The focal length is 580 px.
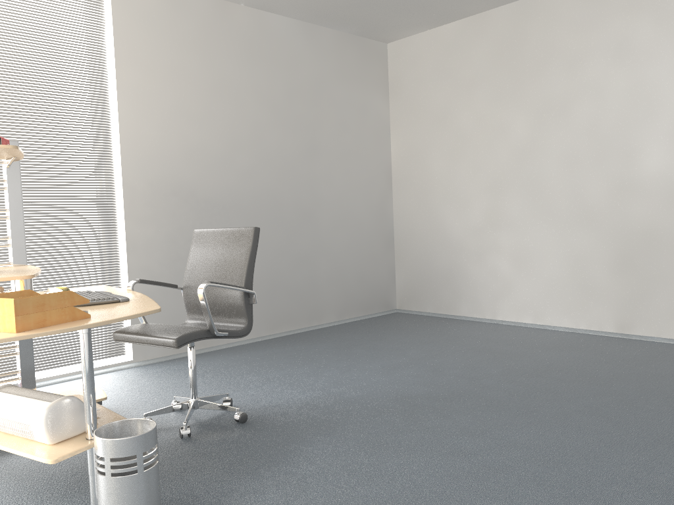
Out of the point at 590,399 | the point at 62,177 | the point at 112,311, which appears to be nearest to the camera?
the point at 112,311

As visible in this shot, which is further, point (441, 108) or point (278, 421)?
point (441, 108)

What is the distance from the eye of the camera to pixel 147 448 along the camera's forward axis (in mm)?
1999

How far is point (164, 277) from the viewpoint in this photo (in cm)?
467

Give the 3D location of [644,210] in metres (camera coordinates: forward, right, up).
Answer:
(4.65, 2.45, 0.34)

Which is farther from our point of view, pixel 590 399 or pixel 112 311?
pixel 590 399

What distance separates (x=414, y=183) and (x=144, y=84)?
299 cm

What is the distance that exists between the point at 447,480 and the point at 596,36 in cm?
404

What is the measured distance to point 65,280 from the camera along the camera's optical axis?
421cm

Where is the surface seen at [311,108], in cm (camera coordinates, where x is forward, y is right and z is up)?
(571, -25, 141)

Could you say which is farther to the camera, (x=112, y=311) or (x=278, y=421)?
(x=278, y=421)

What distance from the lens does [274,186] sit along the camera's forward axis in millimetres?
5415

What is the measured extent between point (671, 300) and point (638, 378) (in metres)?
1.23

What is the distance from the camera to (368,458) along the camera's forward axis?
260 cm

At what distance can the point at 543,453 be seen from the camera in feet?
8.45

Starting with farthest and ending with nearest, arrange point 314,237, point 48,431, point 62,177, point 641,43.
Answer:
point 314,237
point 641,43
point 62,177
point 48,431

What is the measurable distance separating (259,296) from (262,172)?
1.13 meters

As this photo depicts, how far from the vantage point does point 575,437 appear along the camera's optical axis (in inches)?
108

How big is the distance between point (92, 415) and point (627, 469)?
2132mm

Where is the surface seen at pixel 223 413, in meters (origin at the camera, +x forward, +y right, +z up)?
(3.30, -0.64, -0.91)

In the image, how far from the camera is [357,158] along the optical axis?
20.2 feet

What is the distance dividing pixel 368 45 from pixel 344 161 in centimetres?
132

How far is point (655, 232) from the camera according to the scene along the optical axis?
4.60 metres
